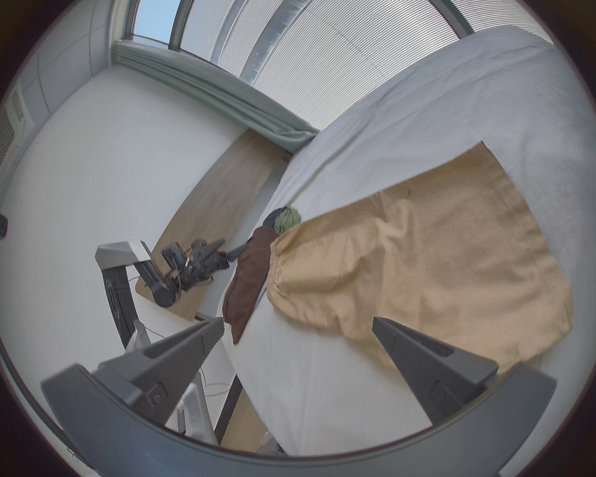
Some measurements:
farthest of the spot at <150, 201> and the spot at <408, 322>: The spot at <150, 201>
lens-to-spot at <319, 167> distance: 597 mm
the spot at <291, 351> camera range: 262 mm
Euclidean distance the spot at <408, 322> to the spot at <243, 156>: 1334 mm
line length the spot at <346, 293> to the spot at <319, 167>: 518 mm
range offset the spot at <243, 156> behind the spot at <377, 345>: 987 mm
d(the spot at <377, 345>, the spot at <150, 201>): 1235 mm
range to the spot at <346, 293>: 226 mm
